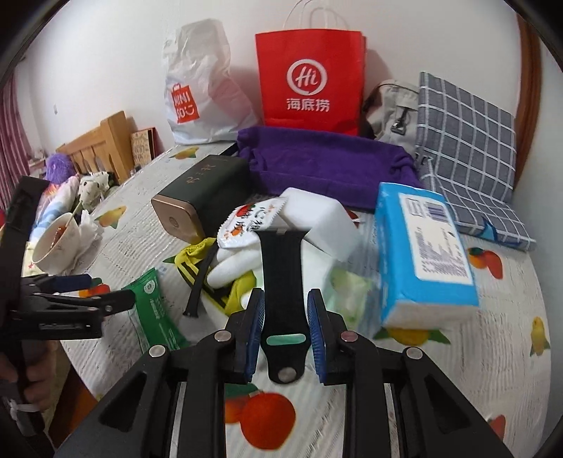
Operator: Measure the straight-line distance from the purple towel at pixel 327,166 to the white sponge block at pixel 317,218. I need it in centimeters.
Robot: Approx. 24.8 cm
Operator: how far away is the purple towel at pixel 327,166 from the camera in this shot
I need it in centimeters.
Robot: Approx. 37.0 cm
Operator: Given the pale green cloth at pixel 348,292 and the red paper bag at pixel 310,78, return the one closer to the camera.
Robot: The pale green cloth
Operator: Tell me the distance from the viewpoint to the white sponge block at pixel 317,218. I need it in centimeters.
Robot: Approx. 15.8 cm
